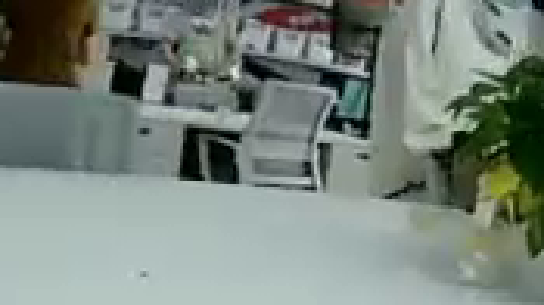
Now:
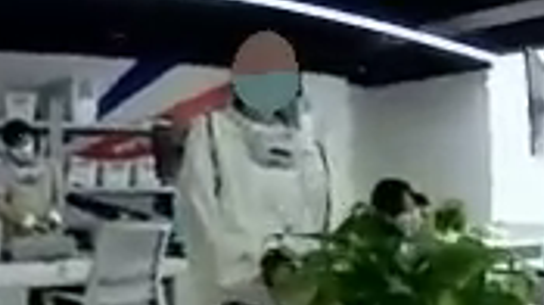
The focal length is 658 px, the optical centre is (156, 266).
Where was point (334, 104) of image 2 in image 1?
[513, 20]
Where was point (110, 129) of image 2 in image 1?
out of view
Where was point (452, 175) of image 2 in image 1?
out of view
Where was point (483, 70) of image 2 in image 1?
out of view
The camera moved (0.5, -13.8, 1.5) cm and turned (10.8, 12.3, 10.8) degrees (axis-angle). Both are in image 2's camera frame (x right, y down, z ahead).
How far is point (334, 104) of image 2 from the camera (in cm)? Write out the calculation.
Same point in image 1: (513, 20)
Lens distortion: too large to triangulate
Depth by eye ~ 615.4 cm
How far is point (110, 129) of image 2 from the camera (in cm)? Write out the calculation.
Same point in image 1: out of view, so can't triangulate
Depth by eye ~ 616.1 cm
